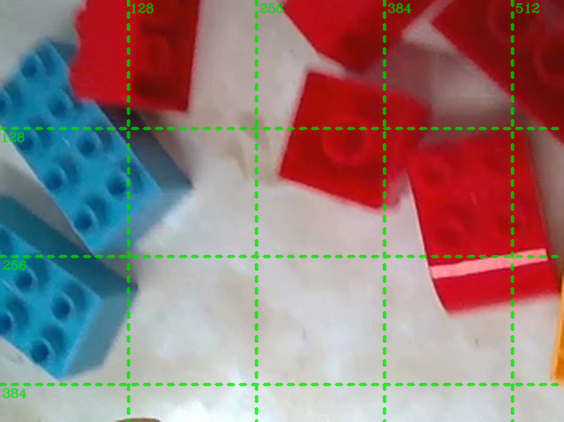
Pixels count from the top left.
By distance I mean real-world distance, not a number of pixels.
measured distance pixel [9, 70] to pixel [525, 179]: 18.5 cm
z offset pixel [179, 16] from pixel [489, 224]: 5.1 cm
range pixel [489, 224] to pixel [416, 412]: 6.6 cm
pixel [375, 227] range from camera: 20.9 cm
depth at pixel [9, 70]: 26.3 cm
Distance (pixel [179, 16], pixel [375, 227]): 9.0 cm
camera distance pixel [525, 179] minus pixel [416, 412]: -3.4 cm
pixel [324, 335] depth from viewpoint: 21.7 cm
